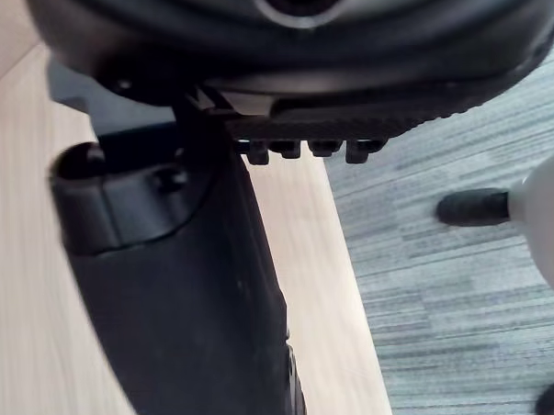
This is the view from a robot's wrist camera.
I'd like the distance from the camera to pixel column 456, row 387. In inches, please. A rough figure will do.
20 in

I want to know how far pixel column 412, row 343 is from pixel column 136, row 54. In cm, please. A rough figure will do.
67 cm

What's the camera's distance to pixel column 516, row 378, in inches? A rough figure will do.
18 in

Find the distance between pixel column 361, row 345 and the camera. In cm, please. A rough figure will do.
57 cm

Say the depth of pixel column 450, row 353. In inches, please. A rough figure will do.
20 in

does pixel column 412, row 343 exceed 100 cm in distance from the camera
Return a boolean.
false

